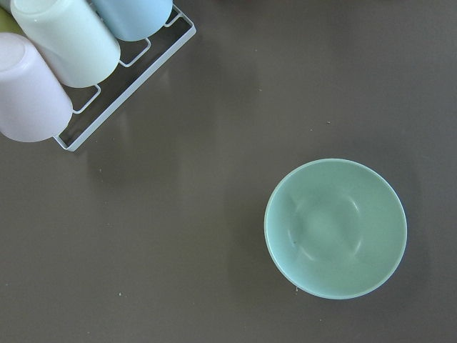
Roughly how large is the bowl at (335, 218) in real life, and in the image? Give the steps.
True size ≈ 13.5 cm
Opposite edges: (264, 229), (406, 229)
Apparent size = 406 − 264 = 142 px
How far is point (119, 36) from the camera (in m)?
0.34
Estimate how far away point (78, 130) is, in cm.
42.8
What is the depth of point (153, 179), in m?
0.41
